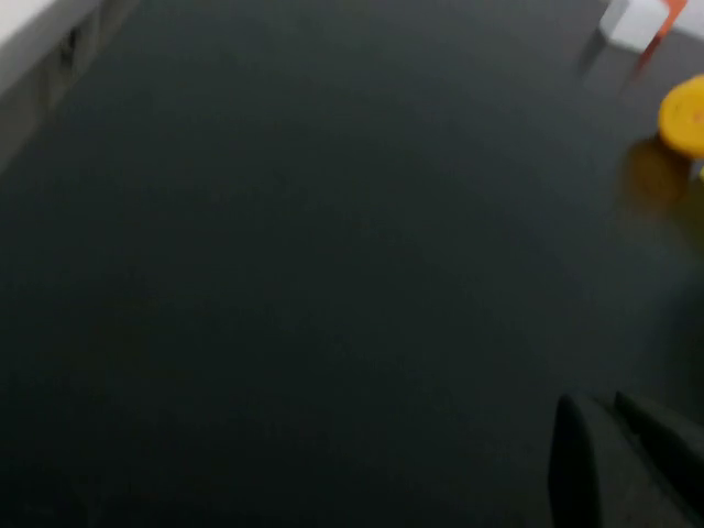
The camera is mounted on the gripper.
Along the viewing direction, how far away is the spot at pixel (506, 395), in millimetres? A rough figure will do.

226 millimetres.

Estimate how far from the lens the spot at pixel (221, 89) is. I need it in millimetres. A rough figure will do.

300 millimetres.

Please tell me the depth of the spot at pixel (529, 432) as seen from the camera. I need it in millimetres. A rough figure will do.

218 millimetres.

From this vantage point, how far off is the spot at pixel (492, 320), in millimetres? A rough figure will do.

249 millimetres.

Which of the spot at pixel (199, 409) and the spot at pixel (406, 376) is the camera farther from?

The spot at pixel (406, 376).

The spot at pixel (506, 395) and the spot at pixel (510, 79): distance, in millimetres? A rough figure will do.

242 millimetres.

